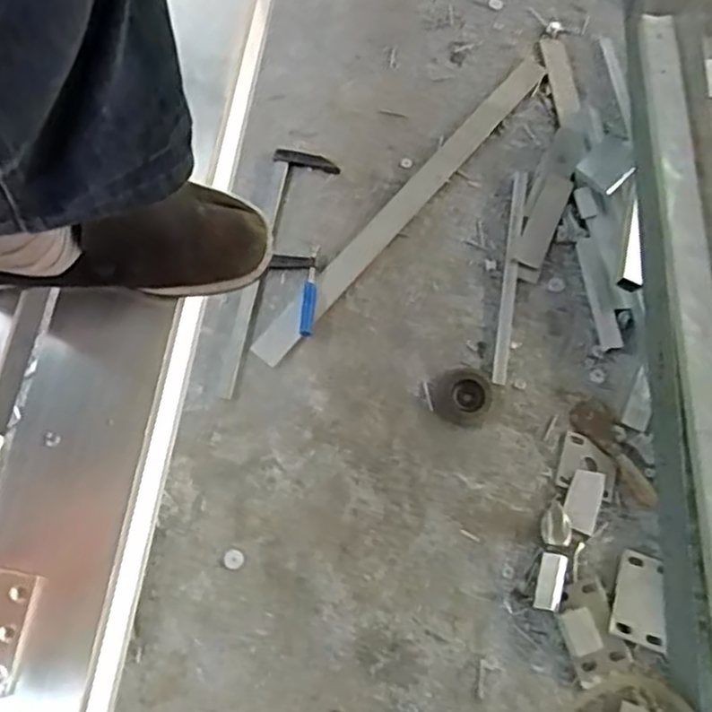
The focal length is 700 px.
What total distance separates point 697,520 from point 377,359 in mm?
571

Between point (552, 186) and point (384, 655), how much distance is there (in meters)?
0.870

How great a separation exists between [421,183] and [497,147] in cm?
17.9

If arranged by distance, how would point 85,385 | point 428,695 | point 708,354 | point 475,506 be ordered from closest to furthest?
point 85,385 → point 708,354 → point 428,695 → point 475,506

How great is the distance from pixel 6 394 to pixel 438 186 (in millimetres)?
933

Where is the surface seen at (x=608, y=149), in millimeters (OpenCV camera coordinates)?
(477, -390, 1330)

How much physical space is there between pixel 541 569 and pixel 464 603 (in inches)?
5.12

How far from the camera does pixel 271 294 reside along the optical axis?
47.33 inches

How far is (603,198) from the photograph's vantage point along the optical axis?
4.278 ft

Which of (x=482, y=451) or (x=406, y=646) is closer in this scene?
(x=406, y=646)

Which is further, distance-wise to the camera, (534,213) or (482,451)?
(534,213)

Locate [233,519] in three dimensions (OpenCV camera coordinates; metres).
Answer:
(-0.184, 0.246, 1.059)

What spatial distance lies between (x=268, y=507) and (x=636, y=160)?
0.893m

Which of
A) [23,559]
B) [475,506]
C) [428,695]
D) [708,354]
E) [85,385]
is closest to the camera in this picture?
[23,559]

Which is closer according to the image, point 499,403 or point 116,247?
point 116,247

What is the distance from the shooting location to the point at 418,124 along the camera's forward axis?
1.346 metres

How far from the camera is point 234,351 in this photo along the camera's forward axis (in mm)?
1161

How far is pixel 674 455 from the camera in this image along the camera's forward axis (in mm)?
794

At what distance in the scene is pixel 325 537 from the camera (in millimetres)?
1068

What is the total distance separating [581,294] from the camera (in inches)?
49.36

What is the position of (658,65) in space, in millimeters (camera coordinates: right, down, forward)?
(413, -397, 962)

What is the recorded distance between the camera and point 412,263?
124.2 centimetres

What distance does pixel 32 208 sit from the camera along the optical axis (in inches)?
17.72
